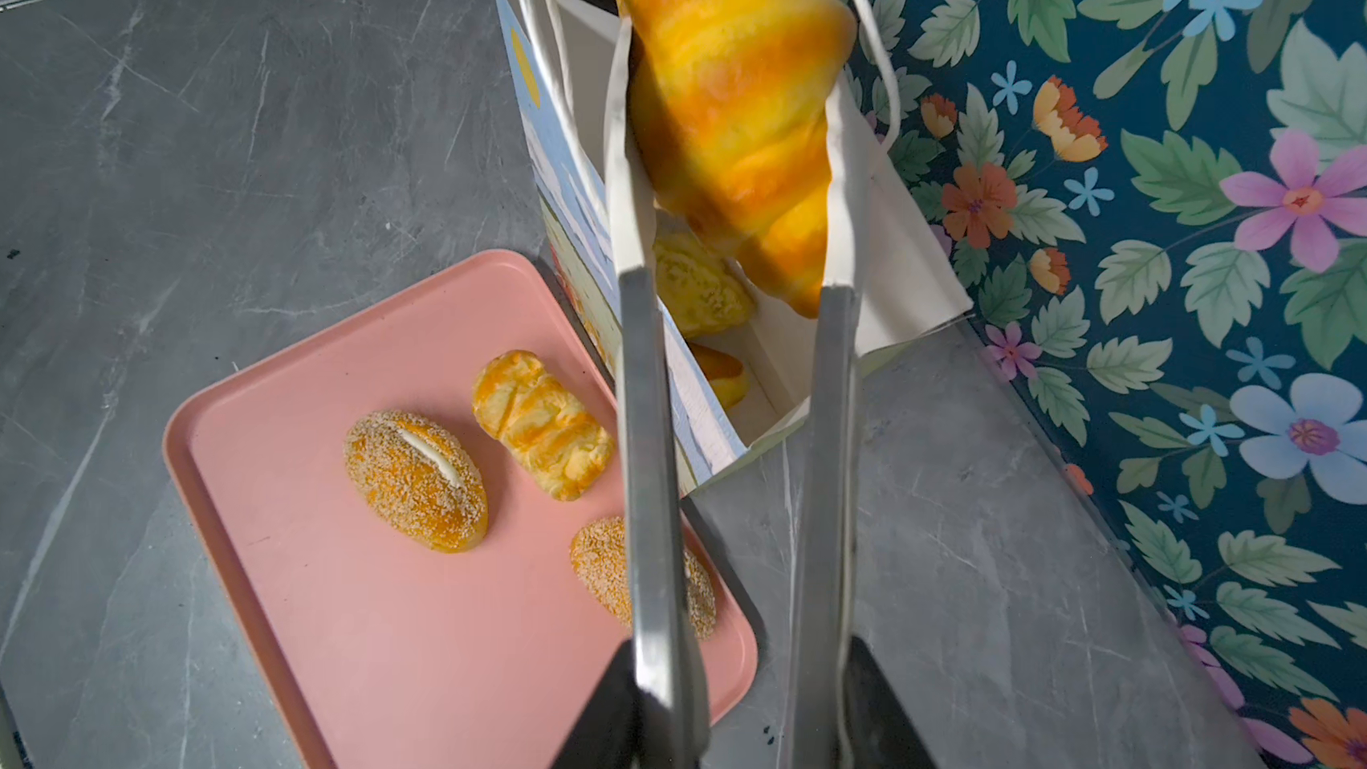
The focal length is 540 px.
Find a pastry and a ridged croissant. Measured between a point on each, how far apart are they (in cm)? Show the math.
Pastry: at (526, 410), depth ≈ 38.6 cm
Ridged croissant: at (740, 19), depth ≈ 11.1 cm
Difference across the image ≈ 18.1 cm
Depth difference = 38.6 − 11.1 = 27.5 cm
Total distance = √(difference across the image² + depth difference²) = √(18.1² + 27.5²) = 32.9 cm
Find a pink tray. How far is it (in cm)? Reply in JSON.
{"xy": [430, 661], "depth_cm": 37.0}
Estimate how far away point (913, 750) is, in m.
0.070
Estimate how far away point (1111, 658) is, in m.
0.468
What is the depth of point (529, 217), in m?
0.478
